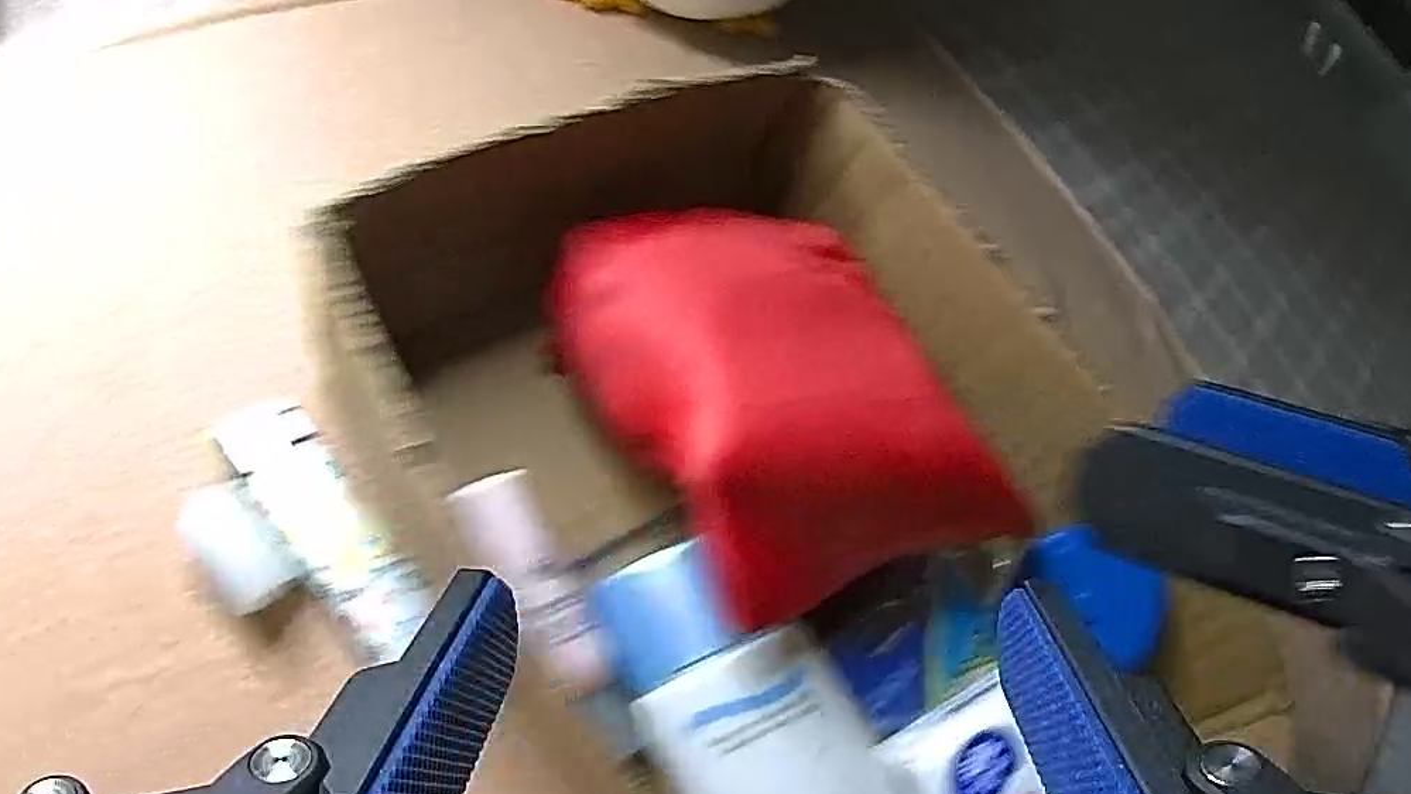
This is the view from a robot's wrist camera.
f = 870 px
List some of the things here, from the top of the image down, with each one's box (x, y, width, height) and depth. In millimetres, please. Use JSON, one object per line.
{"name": "red fabric pouch", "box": [548, 209, 484, 421], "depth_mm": 201}
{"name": "small white box", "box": [212, 401, 223, 263], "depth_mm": 195}

